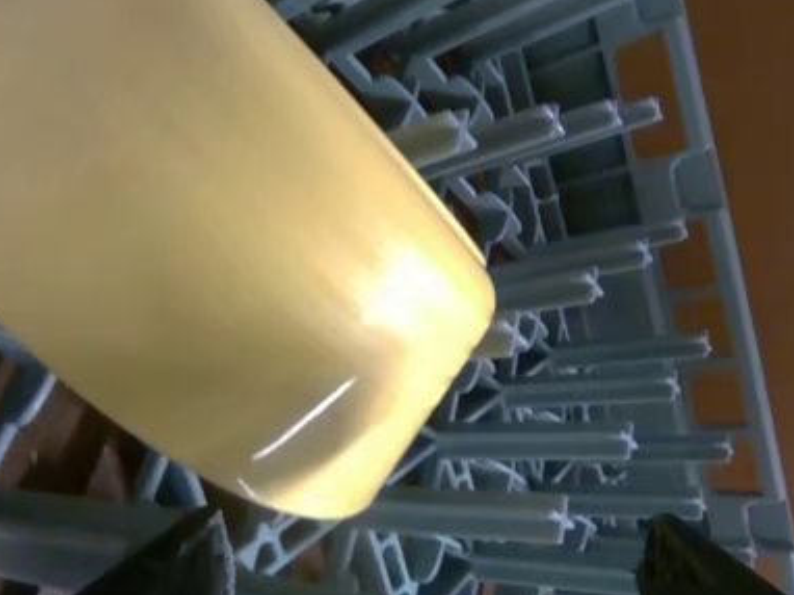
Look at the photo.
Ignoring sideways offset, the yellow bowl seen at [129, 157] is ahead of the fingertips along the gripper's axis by 0.01 meters.
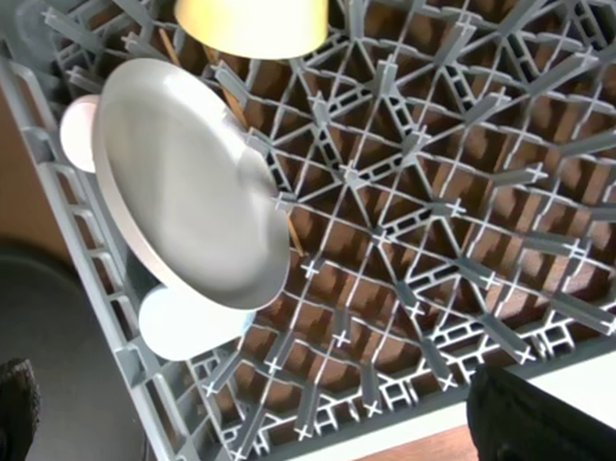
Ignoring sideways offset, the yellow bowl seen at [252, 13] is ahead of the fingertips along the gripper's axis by 0.26 meters.
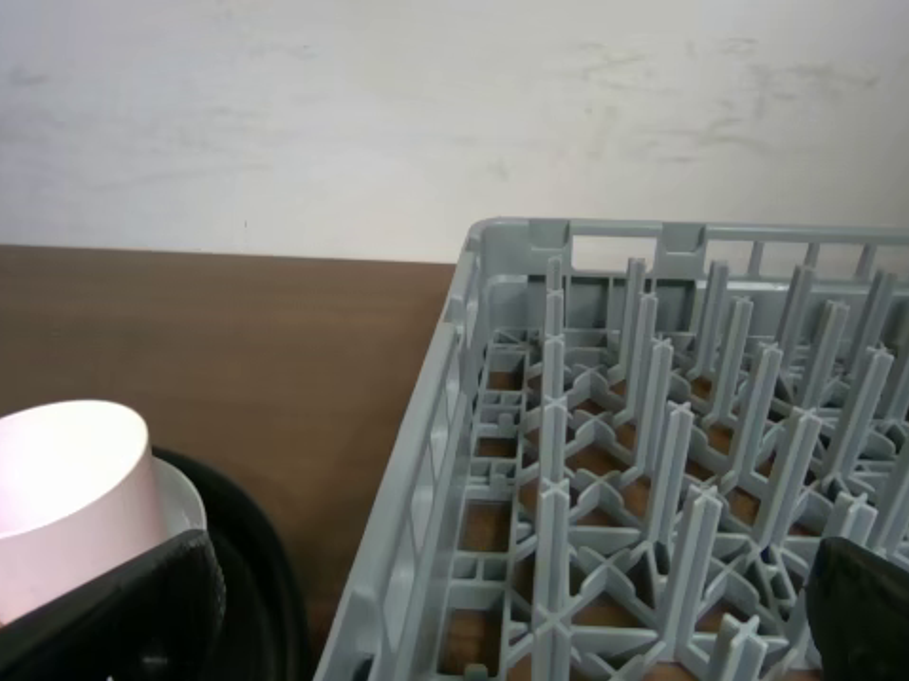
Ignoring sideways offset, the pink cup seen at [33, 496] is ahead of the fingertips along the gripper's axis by 0.13 meters.
